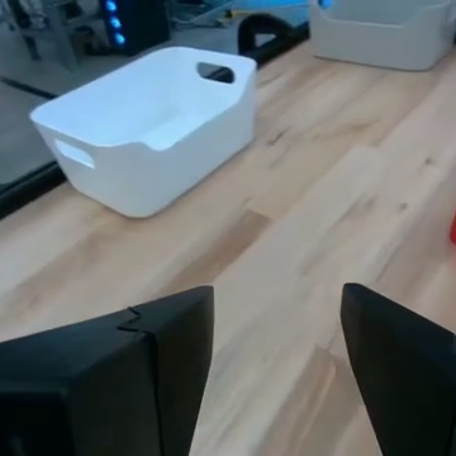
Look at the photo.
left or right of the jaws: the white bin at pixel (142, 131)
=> Left, no doubt.
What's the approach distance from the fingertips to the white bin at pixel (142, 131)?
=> Around 16.0 in forward.
